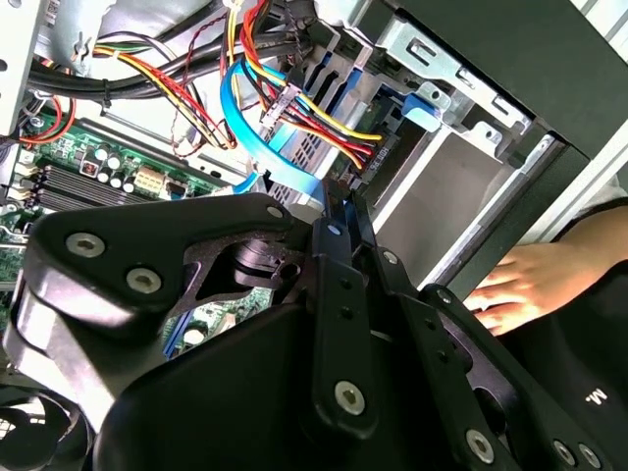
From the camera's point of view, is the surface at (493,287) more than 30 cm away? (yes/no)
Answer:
yes
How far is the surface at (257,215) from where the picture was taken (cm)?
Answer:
10.6
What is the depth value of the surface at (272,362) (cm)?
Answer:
7.3
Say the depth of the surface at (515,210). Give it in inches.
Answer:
7.4
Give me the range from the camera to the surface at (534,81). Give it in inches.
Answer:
6.0
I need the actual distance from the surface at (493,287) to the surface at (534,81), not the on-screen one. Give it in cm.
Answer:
33.2
